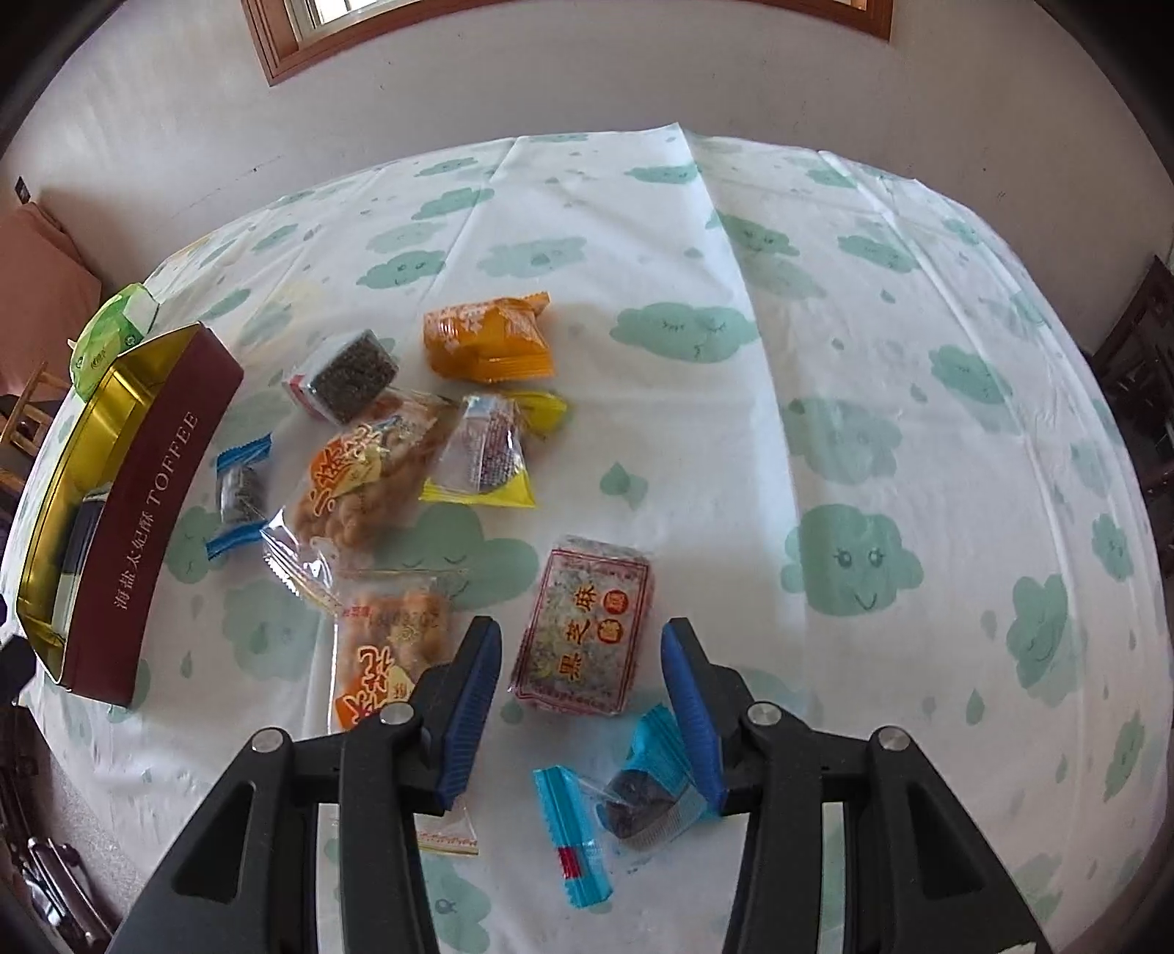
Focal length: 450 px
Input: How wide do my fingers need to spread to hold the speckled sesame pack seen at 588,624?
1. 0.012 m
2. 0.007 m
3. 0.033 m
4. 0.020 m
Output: 3
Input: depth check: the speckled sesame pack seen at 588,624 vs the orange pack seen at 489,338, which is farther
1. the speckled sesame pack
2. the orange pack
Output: 2
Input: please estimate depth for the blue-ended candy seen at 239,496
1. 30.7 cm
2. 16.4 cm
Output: 2
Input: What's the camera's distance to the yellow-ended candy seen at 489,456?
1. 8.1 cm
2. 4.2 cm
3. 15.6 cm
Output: 3
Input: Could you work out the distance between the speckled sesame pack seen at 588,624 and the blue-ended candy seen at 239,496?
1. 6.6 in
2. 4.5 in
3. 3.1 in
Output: 1
